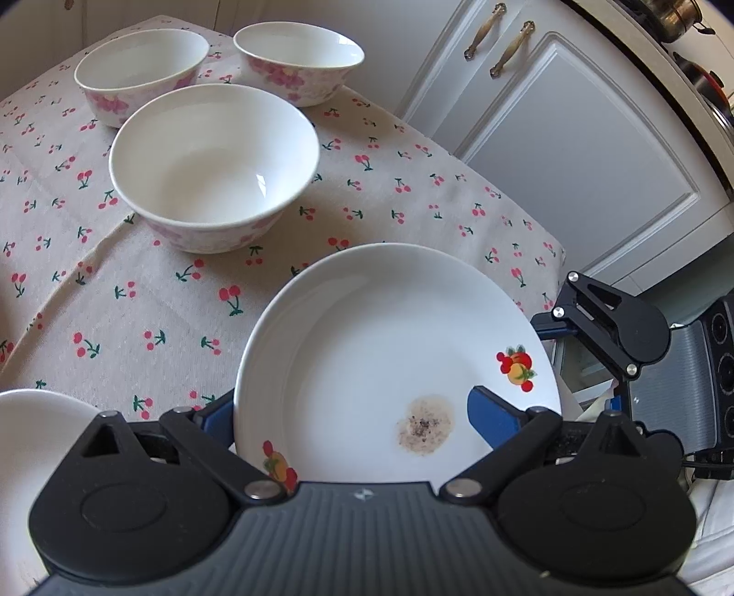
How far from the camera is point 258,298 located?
0.579 feet

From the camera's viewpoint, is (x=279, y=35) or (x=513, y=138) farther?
(x=513, y=138)

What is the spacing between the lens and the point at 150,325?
0.486ft

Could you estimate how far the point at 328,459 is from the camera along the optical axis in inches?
5.54

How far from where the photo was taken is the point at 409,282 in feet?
0.571

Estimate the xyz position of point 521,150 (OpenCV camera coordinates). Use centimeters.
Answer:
(31.4, -31.3, 57.6)

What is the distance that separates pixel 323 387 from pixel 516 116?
0.631 meters

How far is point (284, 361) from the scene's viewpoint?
0.141 meters

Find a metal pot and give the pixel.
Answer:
(678, 14)

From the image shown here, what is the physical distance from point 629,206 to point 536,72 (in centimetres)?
33.5

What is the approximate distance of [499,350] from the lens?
0.183 metres

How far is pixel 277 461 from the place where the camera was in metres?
0.126

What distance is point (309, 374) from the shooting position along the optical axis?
150 mm

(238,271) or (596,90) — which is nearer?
(238,271)

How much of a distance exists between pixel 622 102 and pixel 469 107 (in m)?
0.308

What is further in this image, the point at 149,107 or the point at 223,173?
the point at 223,173

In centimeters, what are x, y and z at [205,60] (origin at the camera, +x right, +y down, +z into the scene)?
(-15.5, -24.3, 24.3)

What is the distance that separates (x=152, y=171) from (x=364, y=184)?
0.146 meters
